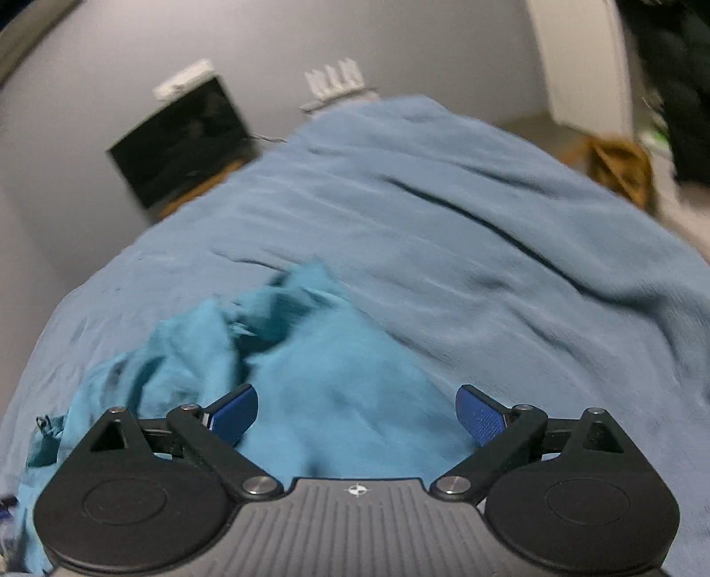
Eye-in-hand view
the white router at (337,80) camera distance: 1.51 metres
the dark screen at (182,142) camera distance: 1.38 metres
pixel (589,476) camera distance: 0.05 metres
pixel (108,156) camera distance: 1.37 metres
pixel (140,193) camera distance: 1.45 metres
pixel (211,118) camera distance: 1.36 metres
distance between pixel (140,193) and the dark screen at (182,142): 0.37 metres
